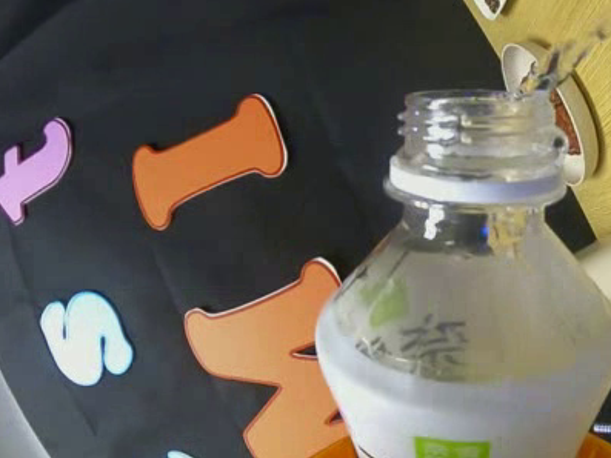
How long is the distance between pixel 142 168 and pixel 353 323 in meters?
0.92

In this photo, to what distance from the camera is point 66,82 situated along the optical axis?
104.3cm

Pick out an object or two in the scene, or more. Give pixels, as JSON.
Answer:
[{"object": "clear plastic bottle", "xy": [468, 372]}]

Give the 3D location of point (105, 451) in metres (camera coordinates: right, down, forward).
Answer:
(-0.478, 0.530, 0.939)

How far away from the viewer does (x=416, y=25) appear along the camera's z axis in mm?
780

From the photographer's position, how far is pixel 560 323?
73 mm

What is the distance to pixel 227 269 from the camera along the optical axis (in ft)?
2.78

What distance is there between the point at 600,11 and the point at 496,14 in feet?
0.83

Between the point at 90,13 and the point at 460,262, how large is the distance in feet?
4.18

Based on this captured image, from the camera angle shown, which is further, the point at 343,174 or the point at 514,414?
the point at 343,174

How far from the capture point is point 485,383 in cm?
7.0

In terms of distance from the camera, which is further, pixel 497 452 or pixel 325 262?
pixel 325 262

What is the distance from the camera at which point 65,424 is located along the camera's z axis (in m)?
0.99

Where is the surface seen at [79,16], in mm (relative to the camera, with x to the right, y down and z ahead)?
(-609, -571, 1056)

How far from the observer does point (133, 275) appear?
0.92m

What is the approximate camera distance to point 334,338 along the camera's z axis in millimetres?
88

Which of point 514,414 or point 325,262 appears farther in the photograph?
point 325,262

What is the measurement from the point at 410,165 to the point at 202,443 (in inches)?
36.21
